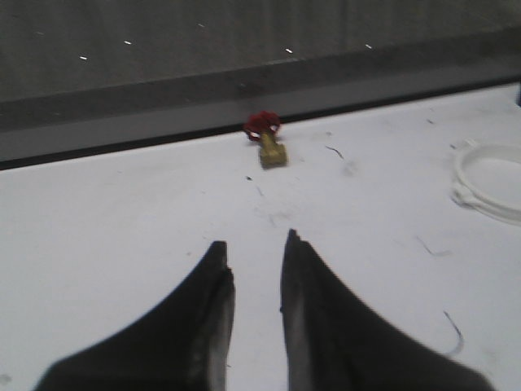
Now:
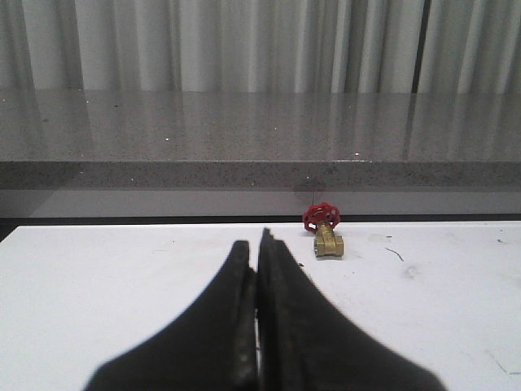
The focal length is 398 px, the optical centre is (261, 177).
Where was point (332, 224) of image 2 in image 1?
[273, 130]
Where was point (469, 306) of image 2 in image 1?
[399, 193]
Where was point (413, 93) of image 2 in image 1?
out of view
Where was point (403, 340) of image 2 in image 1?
[342, 236]
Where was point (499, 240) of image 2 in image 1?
[430, 121]
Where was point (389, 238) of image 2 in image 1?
[328, 135]
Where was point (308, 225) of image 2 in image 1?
[250, 134]
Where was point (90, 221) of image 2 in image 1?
[24, 162]
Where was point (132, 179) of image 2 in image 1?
[56, 114]
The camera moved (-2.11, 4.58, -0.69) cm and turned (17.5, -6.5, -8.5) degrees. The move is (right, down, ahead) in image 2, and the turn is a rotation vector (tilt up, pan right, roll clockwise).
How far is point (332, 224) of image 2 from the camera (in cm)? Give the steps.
In image 1: (273, 130)
Lens distortion: small
With the camera's turn undone = (273, 130) rotated by (-17.5, 6.5, 8.5) degrees = (317, 258)
Disparity in y = 258 - 224 = 34 px
Pixels from centre = 258 - 177 = 81 px
Depth = (focal length × move down - pixels from centre × move ahead) / disparity = (398 × 4.58 - 81 × (-0.69)) / 34 = (1822.84 - (-55.89)) / 34 = 1878.73 / 34 = 55.3 cm
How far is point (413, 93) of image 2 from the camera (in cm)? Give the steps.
In image 1: out of view, so can't triangulate
Estimated depth ≈ 117.9 cm
